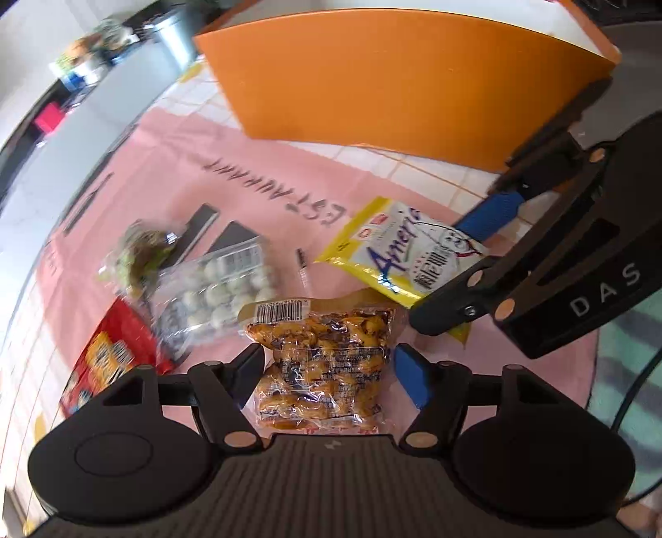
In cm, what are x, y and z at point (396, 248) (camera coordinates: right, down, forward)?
(3.3, -1.4, 15.4)

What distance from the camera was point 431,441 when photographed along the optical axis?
0.059m

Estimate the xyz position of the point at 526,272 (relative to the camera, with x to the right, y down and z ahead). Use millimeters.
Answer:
(59, -1, 80)

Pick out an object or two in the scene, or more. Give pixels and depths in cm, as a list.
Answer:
- pink cloth (232, 178): 24.6 cm
- red packet (108, 356): 17.5 cm
- greenish bag (141, 253): 19.6 cm
- orange box (393, 83): 16.5 cm

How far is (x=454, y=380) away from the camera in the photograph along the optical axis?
0.289 ft

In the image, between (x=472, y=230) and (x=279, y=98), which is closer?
(x=472, y=230)

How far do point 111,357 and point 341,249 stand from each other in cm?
17.9

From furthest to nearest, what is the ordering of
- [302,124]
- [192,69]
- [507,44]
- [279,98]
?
[192,69]
[302,124]
[279,98]
[507,44]

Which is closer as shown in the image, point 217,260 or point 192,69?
point 217,260

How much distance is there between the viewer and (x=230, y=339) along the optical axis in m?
0.188

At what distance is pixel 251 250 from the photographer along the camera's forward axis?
0.631ft

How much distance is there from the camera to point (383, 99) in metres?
0.180

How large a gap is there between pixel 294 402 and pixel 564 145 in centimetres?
17.1

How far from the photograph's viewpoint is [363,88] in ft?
0.581

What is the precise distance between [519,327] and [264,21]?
0.210 metres

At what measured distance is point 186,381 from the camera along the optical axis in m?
0.088

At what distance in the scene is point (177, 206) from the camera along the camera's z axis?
0.816 ft

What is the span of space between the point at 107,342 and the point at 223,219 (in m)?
0.133
